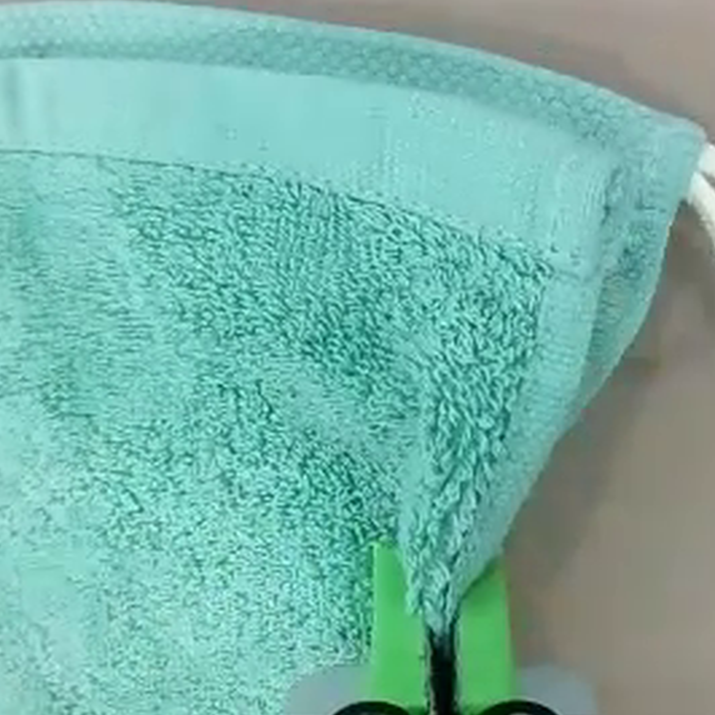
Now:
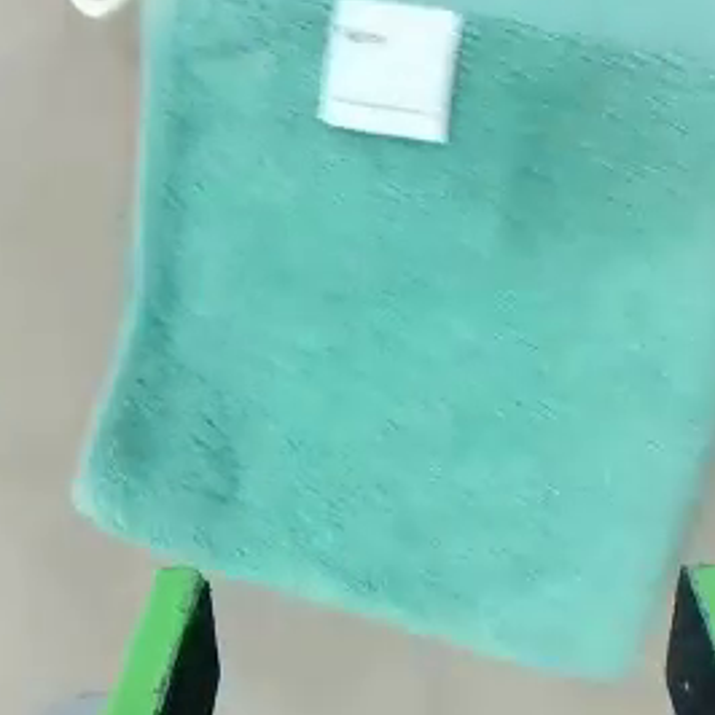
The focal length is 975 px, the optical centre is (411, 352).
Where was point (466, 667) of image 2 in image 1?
out of view
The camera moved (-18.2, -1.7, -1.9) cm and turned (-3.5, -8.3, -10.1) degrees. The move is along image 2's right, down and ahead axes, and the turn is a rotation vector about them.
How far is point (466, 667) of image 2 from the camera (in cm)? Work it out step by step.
Match in image 1: out of view, so can't triangulate
Depth: about 29.5 cm
